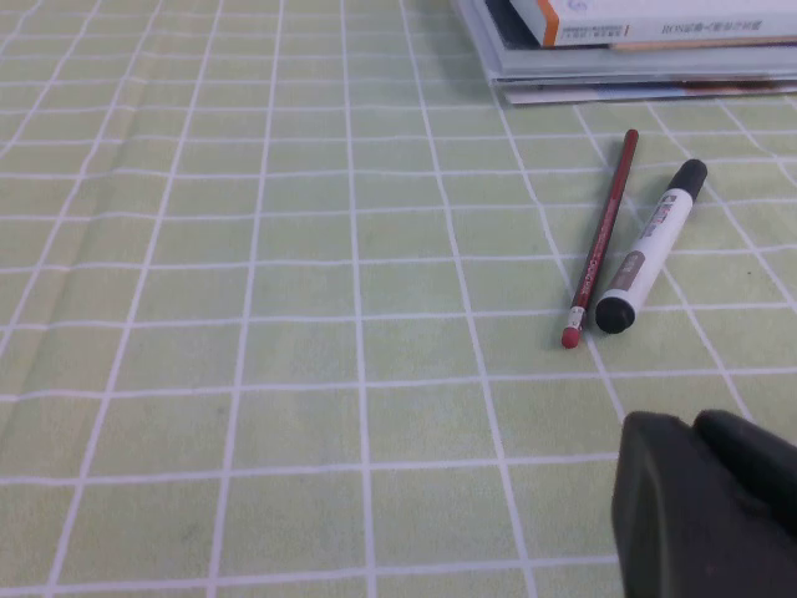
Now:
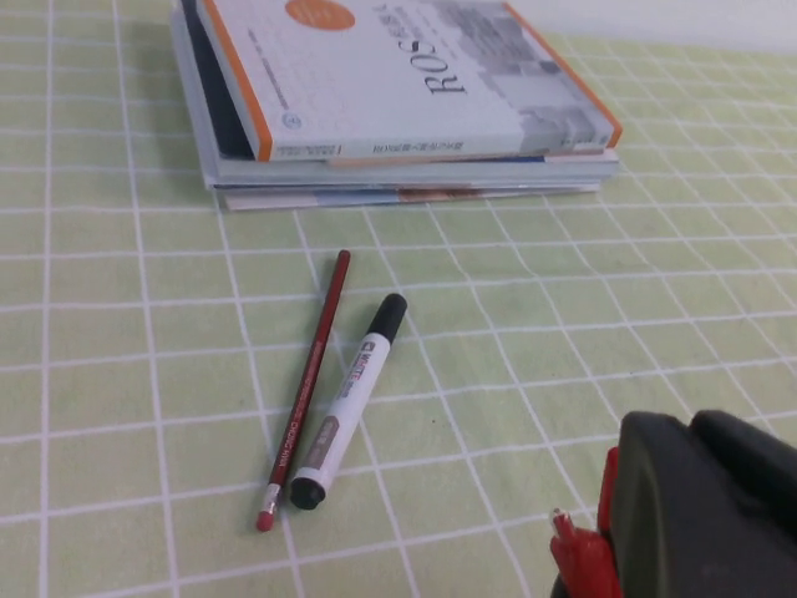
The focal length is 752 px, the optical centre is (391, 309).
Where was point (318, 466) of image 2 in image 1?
[626, 288]
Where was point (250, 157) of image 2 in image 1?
[534, 46]
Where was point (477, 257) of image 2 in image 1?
[782, 142]
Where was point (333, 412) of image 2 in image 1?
[636, 248]
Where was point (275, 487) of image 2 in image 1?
[579, 309]
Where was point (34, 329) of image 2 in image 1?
[341, 189]
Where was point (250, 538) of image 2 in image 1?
[556, 353]
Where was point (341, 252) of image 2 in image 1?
[629, 131]
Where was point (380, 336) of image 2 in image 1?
[682, 191]
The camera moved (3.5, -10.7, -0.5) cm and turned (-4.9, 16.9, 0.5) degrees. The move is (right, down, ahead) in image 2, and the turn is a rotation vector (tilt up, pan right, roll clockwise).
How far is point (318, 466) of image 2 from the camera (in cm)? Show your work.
In image 1: (626, 288)
Lens distortion: small
With the camera's turn undone = (626, 288) rotated by (4.9, -16.9, -0.5) degrees = (397, 224)
Shift in y = 224 - 466 = -242 px
Pixels from centre = 224 - 309 = -85 px
Depth = (focal length * move down - pixels from centre * move ahead) / shift = (752 * (-10.7) - (-85) * (-0.5)) / (-242) = (-8046.4 - 42.5) / (-242) = -8088.9 / (-242) = 33.4 cm
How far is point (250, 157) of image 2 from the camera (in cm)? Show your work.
In image 1: (534, 46)
Lens distortion: small
With the camera's turn undone = (534, 46) rotated by (4.9, -16.9, -0.5) degrees = (308, -26)
Shift in y = -26 - 157 = -183 px
Pixels from centre = -26 - 309 = -335 px
Depth = (focal length * move down - pixels from centre * move ahead) / shift = (752 * (-10.7) - (-335) * (-0.5)) / (-183) = (-8046.4 - 167.5) / (-183) = -8213.9 / (-183) = 44.9 cm
